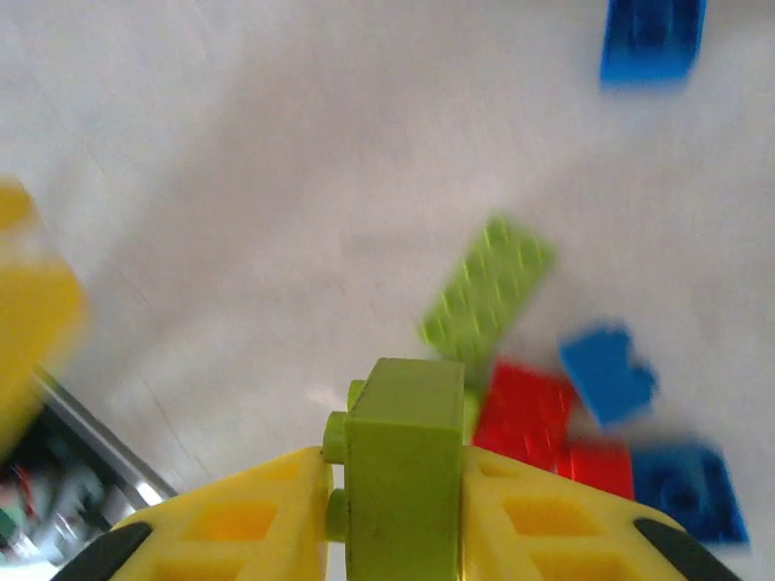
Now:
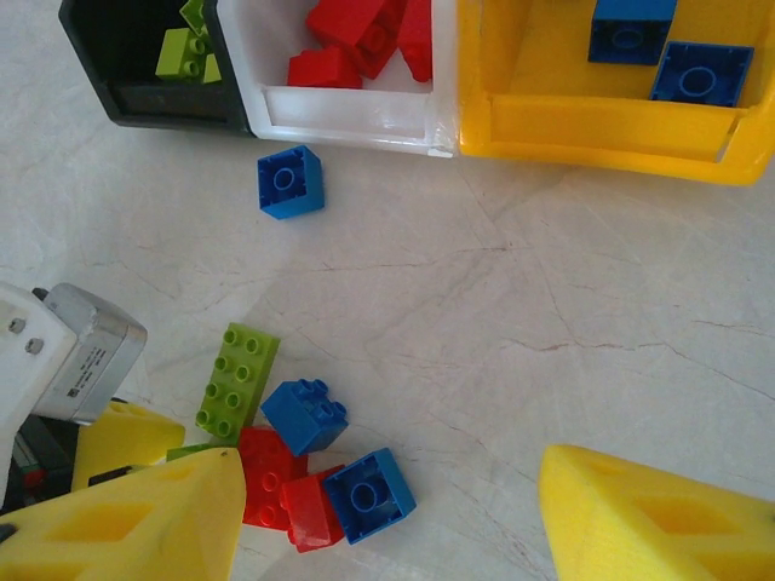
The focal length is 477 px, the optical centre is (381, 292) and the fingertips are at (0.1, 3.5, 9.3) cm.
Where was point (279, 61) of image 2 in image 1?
out of view
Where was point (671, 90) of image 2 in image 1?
out of view
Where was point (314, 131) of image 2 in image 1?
out of view
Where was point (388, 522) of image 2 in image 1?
[719, 538]
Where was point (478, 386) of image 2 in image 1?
out of view
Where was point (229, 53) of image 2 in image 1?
out of view
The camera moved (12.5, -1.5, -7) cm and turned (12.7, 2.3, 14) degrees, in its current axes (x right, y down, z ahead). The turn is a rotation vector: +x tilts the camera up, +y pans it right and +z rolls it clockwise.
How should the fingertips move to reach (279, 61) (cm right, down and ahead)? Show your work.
Same point in image 1: out of view, so can't triangulate
Depth ~ 26.0 cm
Right of the camera = (x - centre x) * depth / focal length = (279 - 381) * 26.0 / 477 = -5.6 cm
Down from the camera = (y - centre y) * depth / focal length = (61 - 292) * 26.0 / 477 = -12.6 cm
Offset = (right, down, depth) - fingertips = (-5.6, -12.6, 26.0) - (0.1, 3.5, 9.3) = (-5.7, -16.1, 16.7) cm
Between the fingers? no
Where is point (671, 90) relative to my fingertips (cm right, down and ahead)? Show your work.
Same point in image 1: out of view, so can't triangulate
Depth ~ 20.1 cm
Right of the camera ~ 12.4 cm
Down from the camera ~ -8.6 cm
Offset = (right, down, depth) - fingertips = (12.4, -8.6, 20.1) - (0.1, 3.5, 9.3) = (12.3, -12.1, 10.8) cm
Between the fingers? no
